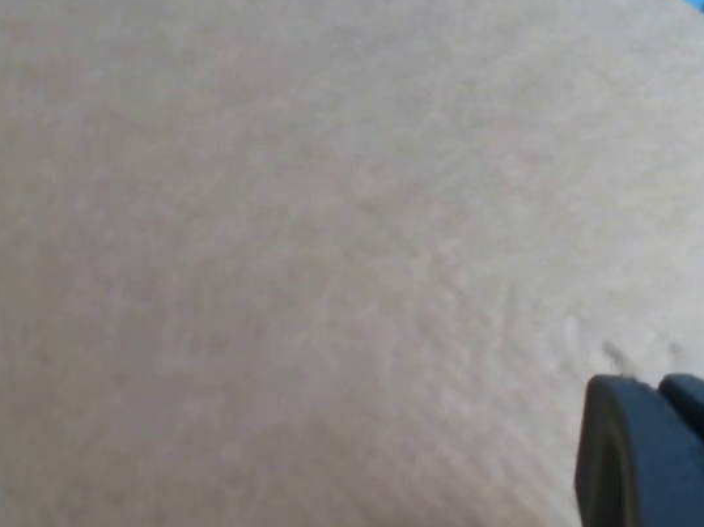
I want the one farther from the camera, the spot at x=492, y=423 or the spot at x=96, y=492. Reply in plain English. Farther: the spot at x=492, y=423
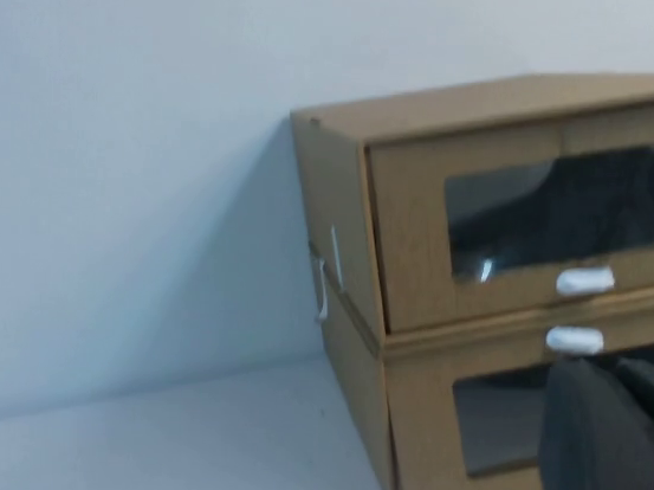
I want the one farther from the camera, the spot at x=616, y=168 or the spot at x=44, y=421. Reply in plain English. Farther: the spot at x=44, y=421
